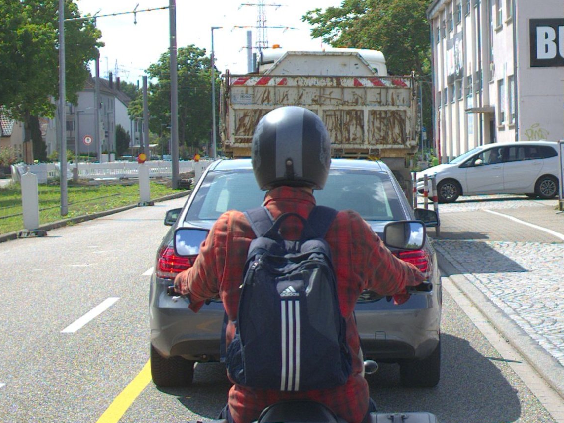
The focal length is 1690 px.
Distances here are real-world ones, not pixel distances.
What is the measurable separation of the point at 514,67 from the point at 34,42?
2681 cm

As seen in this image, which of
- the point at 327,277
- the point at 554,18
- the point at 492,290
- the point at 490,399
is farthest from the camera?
the point at 554,18

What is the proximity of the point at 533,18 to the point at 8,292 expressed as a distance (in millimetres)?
33244

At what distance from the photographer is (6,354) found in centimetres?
1283

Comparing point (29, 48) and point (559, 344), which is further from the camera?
point (29, 48)

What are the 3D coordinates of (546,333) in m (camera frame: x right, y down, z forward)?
(2.15, 0.99, 13.69)

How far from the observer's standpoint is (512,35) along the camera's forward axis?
181ft

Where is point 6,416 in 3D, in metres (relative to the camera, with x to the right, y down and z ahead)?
(-1.58, 1.17, 9.84)

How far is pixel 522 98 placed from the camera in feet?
172

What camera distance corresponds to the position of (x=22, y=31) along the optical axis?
7504cm

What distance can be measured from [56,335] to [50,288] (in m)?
4.73

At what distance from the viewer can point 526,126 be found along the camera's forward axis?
5174 centimetres

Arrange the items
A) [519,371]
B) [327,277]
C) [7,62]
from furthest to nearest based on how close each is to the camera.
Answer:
[7,62], [519,371], [327,277]

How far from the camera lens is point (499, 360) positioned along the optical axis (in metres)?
12.4

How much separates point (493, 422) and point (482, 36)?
57.8 m

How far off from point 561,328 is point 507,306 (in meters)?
2.05

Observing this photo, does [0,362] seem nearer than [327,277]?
No

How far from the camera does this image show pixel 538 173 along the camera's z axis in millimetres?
46128

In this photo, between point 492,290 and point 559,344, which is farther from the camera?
point 492,290

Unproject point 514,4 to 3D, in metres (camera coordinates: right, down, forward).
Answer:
(7.66, -6.79, 55.36)

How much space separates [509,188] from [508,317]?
31.2m

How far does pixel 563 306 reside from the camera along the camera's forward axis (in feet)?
51.6

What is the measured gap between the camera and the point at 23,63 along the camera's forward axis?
73813mm
